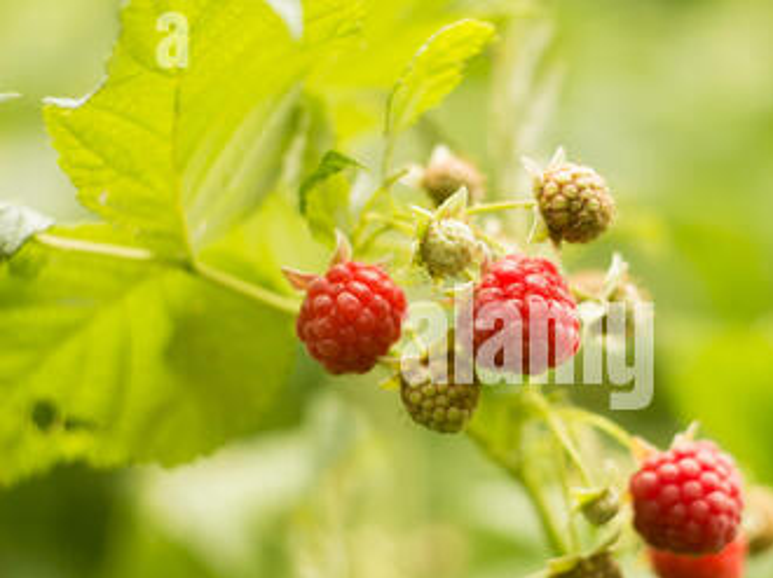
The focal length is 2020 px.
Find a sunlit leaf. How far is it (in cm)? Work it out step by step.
Pixel: (436, 71)
Edge pixels: (387, 129), (481, 22)
Size in the image = √((481 − 387)² + (129 − 22)²) = 142 px
True size ≈ 2.4 cm
Depth = focal length × true size / size in the image = 2020 × 2.4 / 142 = 34.1 cm
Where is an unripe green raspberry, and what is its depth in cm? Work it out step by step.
Pixel: (439, 398)
Edge pixels: (399, 384), (474, 410)
Size in the image = √((474 − 399)² + (410 − 384)²) = 79 px
True size ≈ 1.3 cm
Depth = focal length × true size / size in the image = 2020 × 1.3 / 79 = 33.2 cm
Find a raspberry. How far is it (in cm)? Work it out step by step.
Pixel: (523, 317)
Edge pixels: (514, 256), (532, 373)
Size in the image = √((532 − 514)² + (373 − 256)²) = 118 px
True size ≈ 1.9 cm
Depth = focal length × true size / size in the image = 2020 × 1.9 / 118 = 32.5 cm
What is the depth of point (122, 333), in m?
0.385
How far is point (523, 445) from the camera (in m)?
0.367
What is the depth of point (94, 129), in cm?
34.0
